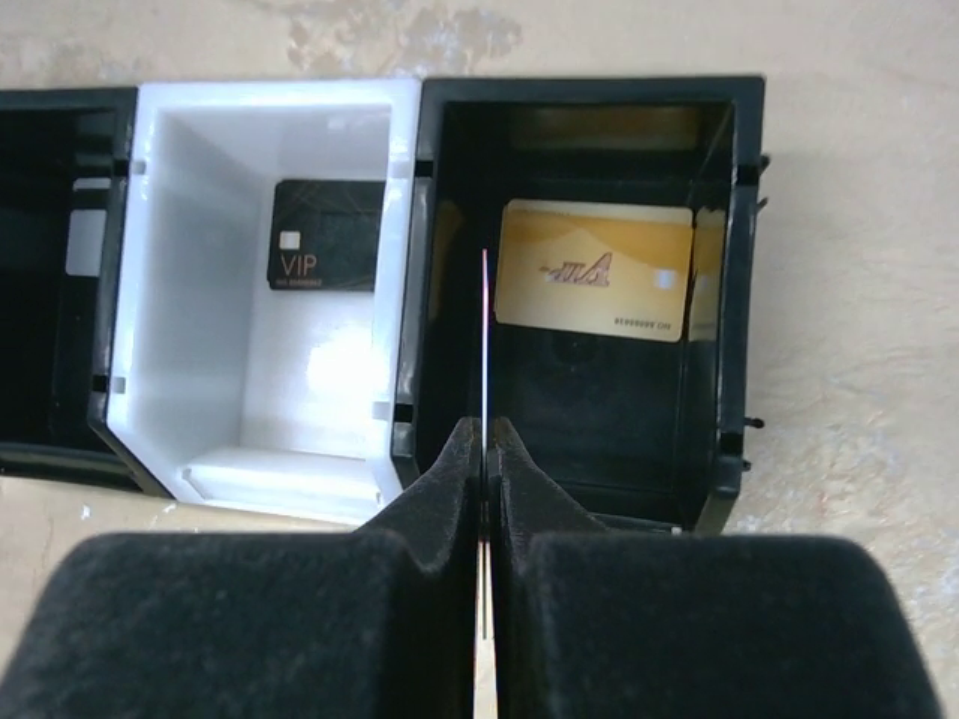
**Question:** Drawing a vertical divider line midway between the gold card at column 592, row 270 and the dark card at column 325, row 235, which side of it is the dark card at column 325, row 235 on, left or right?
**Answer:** Left

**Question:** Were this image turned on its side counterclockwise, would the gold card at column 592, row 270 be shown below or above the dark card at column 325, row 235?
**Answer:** Above

